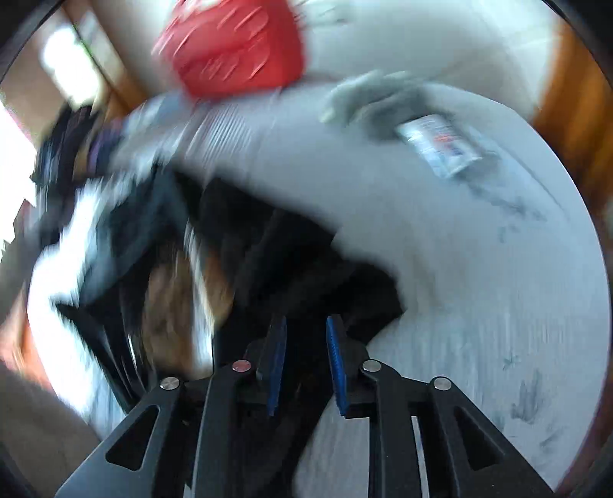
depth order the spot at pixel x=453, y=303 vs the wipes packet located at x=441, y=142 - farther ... the wipes packet located at x=441, y=142
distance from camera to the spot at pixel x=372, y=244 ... 23.1 centimetres
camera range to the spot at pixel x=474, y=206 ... 22.4 centimetres
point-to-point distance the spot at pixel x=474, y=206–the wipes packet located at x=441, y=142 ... 9.5 centimetres
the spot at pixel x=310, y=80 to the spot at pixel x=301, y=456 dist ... 62.2 centimetres
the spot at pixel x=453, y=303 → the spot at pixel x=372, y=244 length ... 10.3 centimetres
